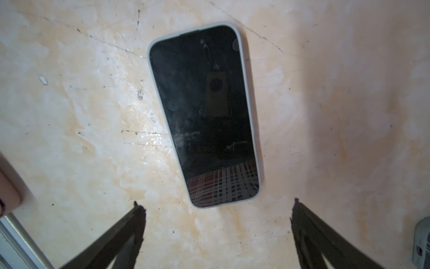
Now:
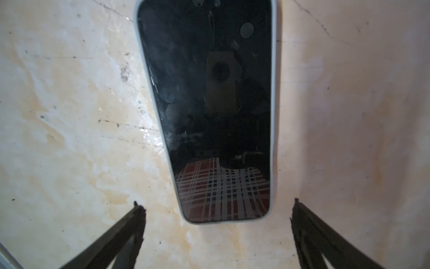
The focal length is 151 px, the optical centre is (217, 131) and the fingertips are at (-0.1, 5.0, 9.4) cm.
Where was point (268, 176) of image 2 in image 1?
[254, 161]
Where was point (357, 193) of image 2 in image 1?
[330, 168]
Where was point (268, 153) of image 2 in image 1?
[251, 141]
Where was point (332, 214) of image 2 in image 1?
[314, 190]
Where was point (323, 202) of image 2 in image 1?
[303, 179]
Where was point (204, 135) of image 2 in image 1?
[201, 132]
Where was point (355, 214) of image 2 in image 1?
[333, 188]
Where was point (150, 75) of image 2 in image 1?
[159, 93]
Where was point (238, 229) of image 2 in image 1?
[237, 211]
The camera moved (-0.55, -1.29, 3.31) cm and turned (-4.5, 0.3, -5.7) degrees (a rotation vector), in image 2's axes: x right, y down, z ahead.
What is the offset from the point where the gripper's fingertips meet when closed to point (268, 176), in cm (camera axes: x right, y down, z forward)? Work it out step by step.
Match in image 1: (254, 161)
Lens distortion: small
Corrected for the turn = (254, 161) rotated by (4.5, -0.3, 5.7) degrees = (250, 152)
Shift in y = 152 - 176 = -24 px
Pixels from centre = 152 - 131 = 21 px
Depth = (focal length * move down - pixels from centre * move ahead) / shift = (151 * (-1.29) - 21 * 3.31) / (-24) = (-194.79 - 69.51) / (-24) = -264.3 / (-24) = 11.0 cm
Right of the camera ~ 3.7 cm
Down from the camera ~ 3.1 cm
Offset = (right, down, depth) - fingertips = (3.7, 3.1, 11.0) - (-0.1, 5.0, 9.4) = (3.8, -1.9, 1.6) cm
Is that point where the fingertips would close? no
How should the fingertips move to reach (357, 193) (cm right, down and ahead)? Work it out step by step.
Match in image 1: (330, 168)
Lens distortion: small
Corrected for the turn = (330, 168) rotated by (4.5, -0.3, 5.7) degrees = (323, 166)
Shift in x = 323 - 357 = -34 px
Pixels from centre = 323 - 217 = 106 px
Depth = (focal length * move right - pixels from centre * move ahead) / shift = (151 * (-0.55) - 106 * 3.31) / (-34) = (-83.05 - 350.86) / (-34) = -433.91 / (-34) = 12.8 cm
Right of the camera ~ 11.9 cm
Down from the camera ~ 5.0 cm
Offset = (right, down, depth) - fingertips = (11.9, 5.0, 12.8) - (-0.1, 5.0, 9.4) = (12.0, 0.0, 3.4) cm
Is that point where the fingertips would close? no
